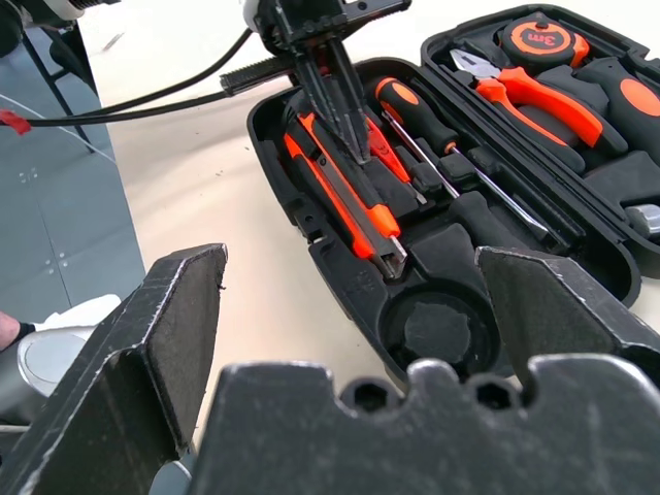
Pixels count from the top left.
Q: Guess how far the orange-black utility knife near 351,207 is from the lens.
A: 246mm or so.
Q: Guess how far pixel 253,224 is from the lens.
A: 276mm or so.
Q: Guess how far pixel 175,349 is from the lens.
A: 67mm or so.
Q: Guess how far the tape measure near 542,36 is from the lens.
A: 321mm or so.
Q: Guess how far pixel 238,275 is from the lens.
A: 254mm or so.
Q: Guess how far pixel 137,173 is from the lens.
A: 317mm or so.
